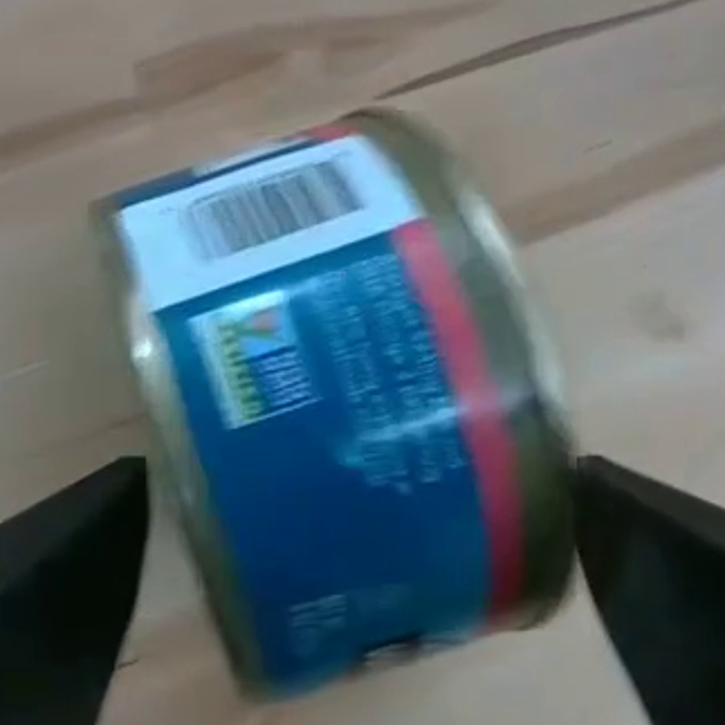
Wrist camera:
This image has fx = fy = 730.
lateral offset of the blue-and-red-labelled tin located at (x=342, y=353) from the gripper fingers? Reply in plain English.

The left/right displacement of the blue-and-red-labelled tin relative to the tool tip is 0.5 cm to the left.

